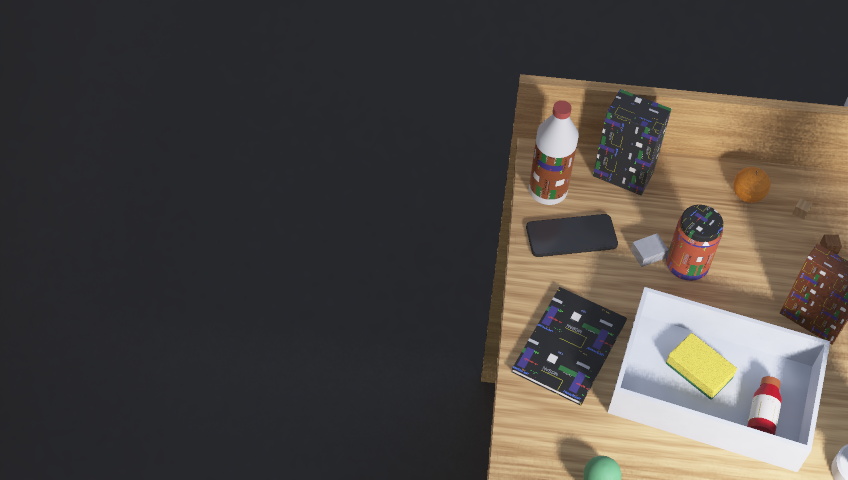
Query: Looking at this photo, what's the depth of the book near (x=569, y=346)? (in feet)
Result: 6.5 ft
Query: what is distance of the block near (x=831, y=243) to the camera
(in feet)
Result: 6.9 ft
Query: How long would a straight line from the book near (x=569, y=346) to point (x=750, y=183) be? (in feet)
Result: 1.5 ft
Query: Determine whether point (x=750, y=183) or point (x=493, y=239) is closer to the camera.
Result: point (x=750, y=183)
Query: If you measured straight from the block near (x=831, y=243) to point (x=533, y=252) with a ruler, what would you get? (in feet)
Result: 1.7 ft
Query: Quick one: depth of point (x=785, y=422)? (in feet)
Result: 6.3 ft
Query: Estimate depth: point (x=670, y=26). (in feet)
Result: 12.3 ft
